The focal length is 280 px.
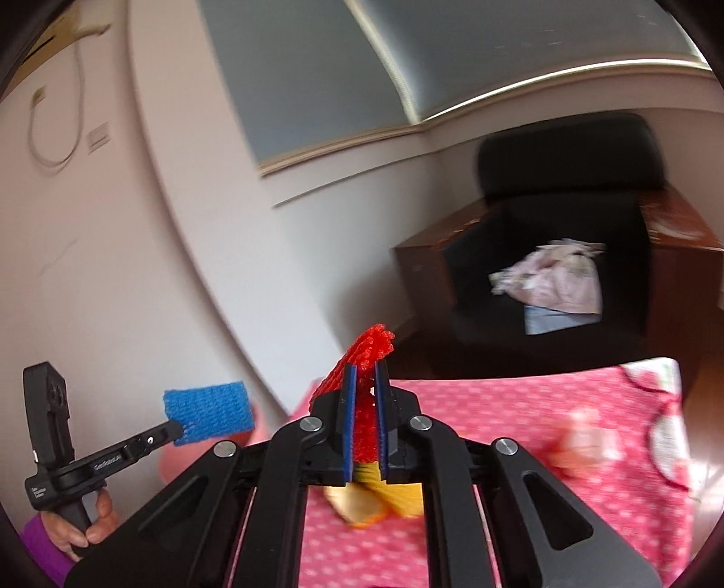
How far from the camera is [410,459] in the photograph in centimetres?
6.8

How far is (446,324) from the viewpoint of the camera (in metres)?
0.831

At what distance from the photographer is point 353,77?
1058mm

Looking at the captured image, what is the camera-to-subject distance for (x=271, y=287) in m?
0.795

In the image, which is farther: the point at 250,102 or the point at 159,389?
the point at 250,102

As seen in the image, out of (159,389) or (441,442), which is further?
(159,389)

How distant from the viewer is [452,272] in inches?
30.10

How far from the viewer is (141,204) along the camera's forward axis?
2.059 feet

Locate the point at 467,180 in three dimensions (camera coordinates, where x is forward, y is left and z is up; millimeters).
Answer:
(1331, -555, 633)

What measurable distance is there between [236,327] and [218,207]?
350mm

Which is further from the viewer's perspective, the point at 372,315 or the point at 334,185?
the point at 372,315

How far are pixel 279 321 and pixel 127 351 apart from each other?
1.796 ft

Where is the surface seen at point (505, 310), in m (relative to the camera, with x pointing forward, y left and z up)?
(0.655, -0.365, -0.033)

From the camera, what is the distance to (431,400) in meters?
0.318

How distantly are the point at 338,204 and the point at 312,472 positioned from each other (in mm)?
1156

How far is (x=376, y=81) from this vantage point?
3.706 ft

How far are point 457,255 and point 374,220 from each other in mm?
565

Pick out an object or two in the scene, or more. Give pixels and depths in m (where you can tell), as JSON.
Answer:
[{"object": "red net", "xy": [369, 358]}, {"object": "worktop", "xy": [521, 407], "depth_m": 0.250}, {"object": "yellow net", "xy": [385, 495]}]
